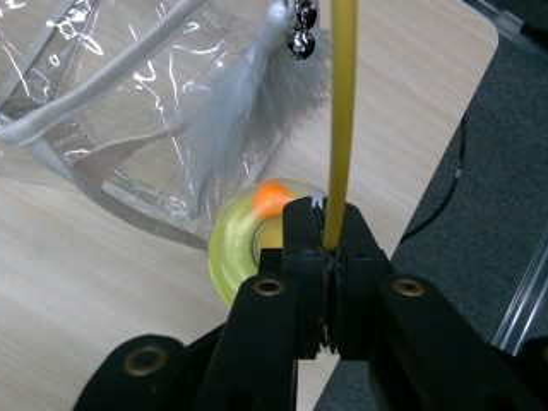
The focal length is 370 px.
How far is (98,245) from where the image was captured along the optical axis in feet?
1.132

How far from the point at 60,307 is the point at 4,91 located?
20.6cm

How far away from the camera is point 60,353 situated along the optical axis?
0.334 m

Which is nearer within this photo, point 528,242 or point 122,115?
point 122,115

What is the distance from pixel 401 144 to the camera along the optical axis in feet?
1.241

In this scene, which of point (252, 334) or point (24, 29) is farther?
point (24, 29)

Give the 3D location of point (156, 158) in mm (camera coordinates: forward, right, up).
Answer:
(357, -111, 45)

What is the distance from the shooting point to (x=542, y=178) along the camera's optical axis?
1.065 m

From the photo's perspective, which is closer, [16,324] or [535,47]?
[16,324]

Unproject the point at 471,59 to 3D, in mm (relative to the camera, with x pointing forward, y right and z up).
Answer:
(395, 215, 159)

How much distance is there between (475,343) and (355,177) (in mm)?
322

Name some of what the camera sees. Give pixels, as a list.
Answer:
- thin yellow wand (341,129)
- white feather (244,95)
- bag (50,95)

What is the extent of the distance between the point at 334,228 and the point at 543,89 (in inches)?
52.57

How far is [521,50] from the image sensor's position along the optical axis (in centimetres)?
110.1

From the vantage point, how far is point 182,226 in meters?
0.350

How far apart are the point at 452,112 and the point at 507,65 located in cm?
93.1

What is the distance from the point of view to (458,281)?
1.019 meters

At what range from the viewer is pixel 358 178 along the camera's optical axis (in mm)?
371
